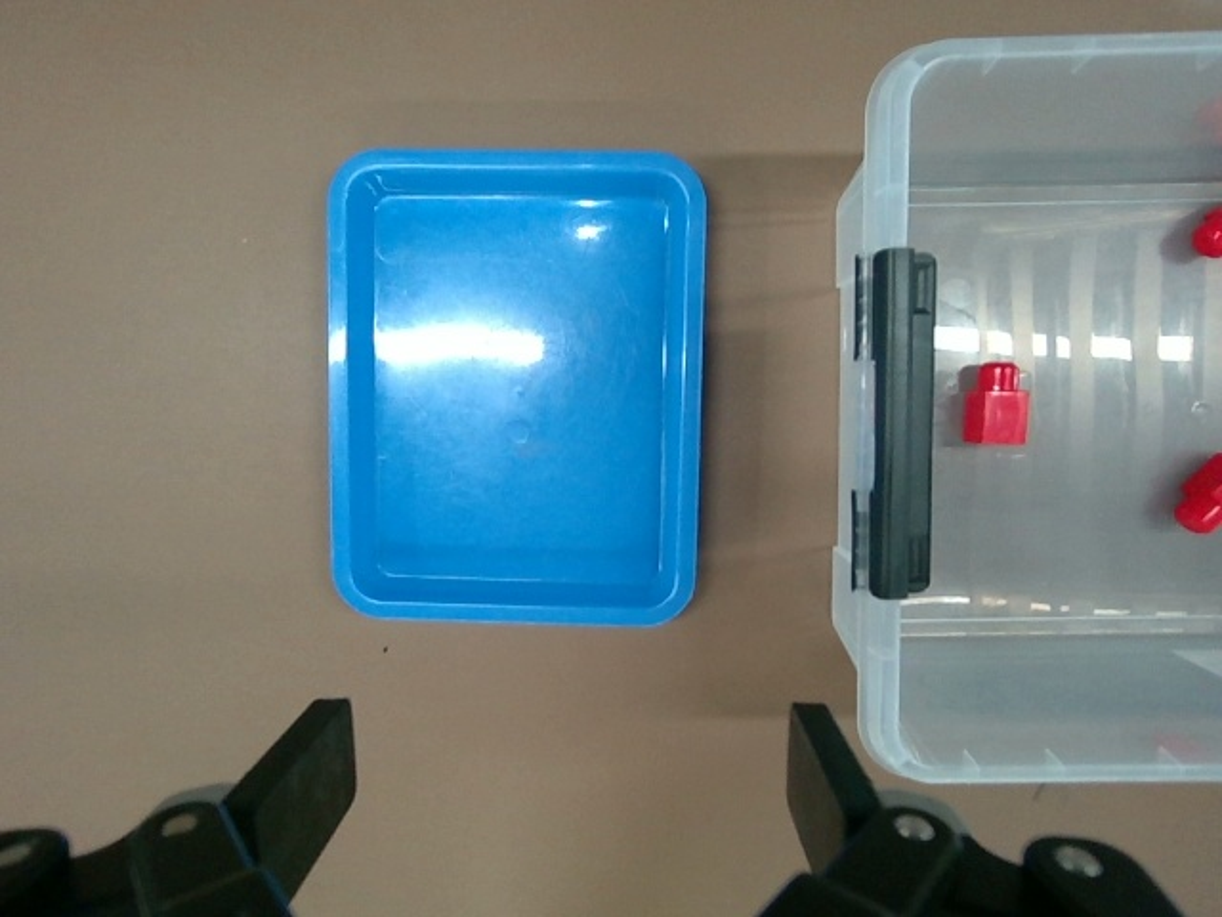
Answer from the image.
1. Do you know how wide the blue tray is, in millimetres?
Roughly 261 mm
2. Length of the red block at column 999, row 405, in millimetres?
Roughly 55 mm
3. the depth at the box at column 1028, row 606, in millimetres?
Roughly 553 mm
